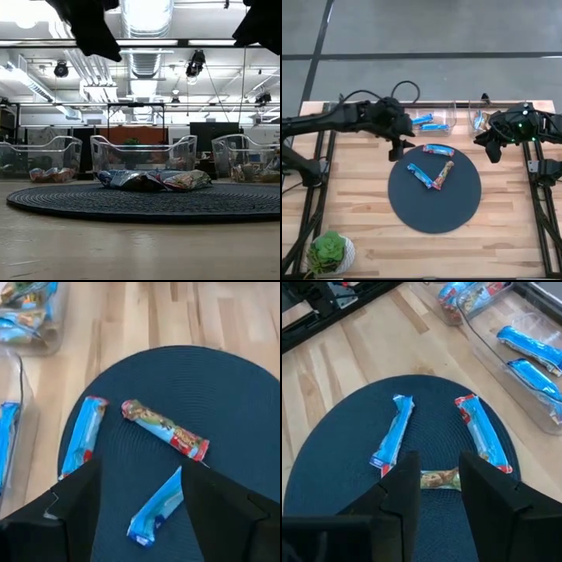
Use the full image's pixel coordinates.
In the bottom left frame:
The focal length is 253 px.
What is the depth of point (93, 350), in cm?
42.4
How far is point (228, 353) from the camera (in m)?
0.416
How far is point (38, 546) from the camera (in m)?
0.044
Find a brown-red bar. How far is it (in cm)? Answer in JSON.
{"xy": [165, 430], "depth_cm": 34.1}
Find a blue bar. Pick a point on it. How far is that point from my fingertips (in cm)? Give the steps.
Where the fingertips would meet: at (142, 468), depth: about 11.0 cm
Blue bar: at (83, 436), depth: about 33.6 cm
Forward = object depth - fingertip depth = 33.6 - 11.0 = 22.6 cm
Right of the fingertips: about -5.7 cm
Down from the fingertips: about -0.3 cm
Distance = sqrt(forward^2 + right^2 + down^2) = sqrt(22.6^2 + (-5.7)^2 + (-0.3)^2) = 23.3 cm
